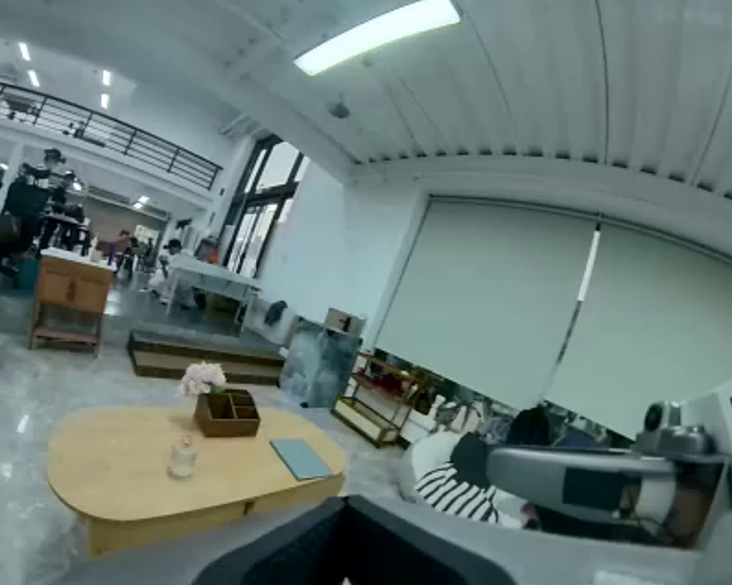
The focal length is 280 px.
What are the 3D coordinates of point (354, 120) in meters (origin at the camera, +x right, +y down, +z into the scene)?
(-0.079, -1.694, 2.639)

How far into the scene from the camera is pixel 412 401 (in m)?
2.26

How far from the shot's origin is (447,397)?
2.29 m

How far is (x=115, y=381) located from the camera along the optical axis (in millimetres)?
1421

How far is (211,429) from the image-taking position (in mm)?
714

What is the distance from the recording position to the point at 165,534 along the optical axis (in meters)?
0.36

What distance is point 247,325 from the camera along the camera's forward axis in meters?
3.63

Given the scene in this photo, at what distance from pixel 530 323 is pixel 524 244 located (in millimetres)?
690

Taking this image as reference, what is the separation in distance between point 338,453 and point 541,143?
8.537ft

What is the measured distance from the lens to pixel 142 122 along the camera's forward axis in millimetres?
4168

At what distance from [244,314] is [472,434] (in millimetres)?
3117

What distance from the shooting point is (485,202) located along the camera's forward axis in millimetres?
2633

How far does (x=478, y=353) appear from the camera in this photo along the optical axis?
2.26 m

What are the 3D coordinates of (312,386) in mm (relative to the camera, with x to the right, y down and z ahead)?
(-470, 829, 2329)

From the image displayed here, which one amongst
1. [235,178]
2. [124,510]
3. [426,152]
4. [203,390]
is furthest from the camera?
[235,178]

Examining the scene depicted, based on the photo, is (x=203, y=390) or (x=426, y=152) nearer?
(x=203, y=390)

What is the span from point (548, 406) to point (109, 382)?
3.23 meters

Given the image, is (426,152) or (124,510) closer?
(124,510)

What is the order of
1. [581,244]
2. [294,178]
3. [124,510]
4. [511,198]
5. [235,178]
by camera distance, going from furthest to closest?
[235,178]
[294,178]
[511,198]
[581,244]
[124,510]

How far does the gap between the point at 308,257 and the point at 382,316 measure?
1335mm

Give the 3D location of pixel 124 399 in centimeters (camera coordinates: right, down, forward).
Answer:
(-152.0, 60.8, 128.2)

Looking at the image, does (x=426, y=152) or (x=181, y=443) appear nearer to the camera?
(x=181, y=443)

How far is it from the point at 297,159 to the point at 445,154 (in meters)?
2.73
